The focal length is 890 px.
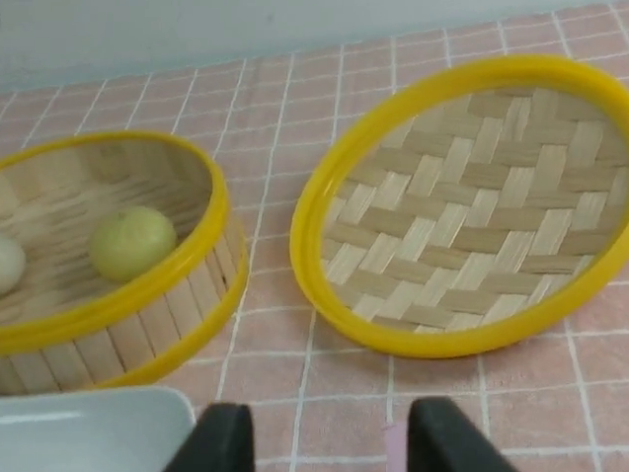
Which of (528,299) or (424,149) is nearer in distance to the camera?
(528,299)

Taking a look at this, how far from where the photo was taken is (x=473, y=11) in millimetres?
813

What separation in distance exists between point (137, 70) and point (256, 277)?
381 millimetres

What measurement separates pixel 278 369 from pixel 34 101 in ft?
1.641

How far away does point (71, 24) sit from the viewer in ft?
2.816

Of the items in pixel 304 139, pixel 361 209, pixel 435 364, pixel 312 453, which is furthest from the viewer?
pixel 304 139

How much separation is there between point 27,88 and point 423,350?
1.961ft

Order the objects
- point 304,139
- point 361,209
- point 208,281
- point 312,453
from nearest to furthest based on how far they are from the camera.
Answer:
1. point 312,453
2. point 208,281
3. point 361,209
4. point 304,139

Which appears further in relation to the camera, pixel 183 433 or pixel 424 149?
pixel 424 149

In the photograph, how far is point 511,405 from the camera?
45.8 cm

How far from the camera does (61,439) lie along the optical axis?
1.605ft

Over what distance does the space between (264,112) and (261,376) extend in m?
0.316

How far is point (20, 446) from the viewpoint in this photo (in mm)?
493

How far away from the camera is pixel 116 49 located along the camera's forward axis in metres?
0.872

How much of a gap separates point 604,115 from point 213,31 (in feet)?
1.422

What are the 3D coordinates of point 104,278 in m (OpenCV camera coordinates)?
(-0.134, 0.027, 0.568)

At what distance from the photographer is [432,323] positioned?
1.648ft

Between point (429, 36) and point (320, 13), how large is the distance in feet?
0.335

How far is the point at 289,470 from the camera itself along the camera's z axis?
0.452 m

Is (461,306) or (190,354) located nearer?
(461,306)

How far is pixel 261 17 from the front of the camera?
835 millimetres

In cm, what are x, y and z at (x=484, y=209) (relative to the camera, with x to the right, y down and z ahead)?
(10.4, -1.6, 55.2)

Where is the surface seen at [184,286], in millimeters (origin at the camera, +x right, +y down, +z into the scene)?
(-76, 30, 517)
